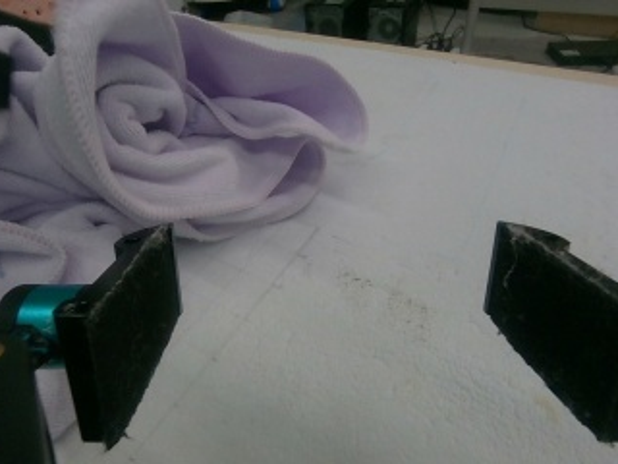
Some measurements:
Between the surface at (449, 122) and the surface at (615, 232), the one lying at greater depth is the surface at (449, 122).
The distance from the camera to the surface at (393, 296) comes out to twenty centimetres.
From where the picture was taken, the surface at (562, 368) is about eight centimetres away.
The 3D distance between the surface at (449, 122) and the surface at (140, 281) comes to twenty-nine centimetres.
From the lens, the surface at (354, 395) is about seventeen centimetres away.
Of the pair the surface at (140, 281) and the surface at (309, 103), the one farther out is the surface at (309, 103).
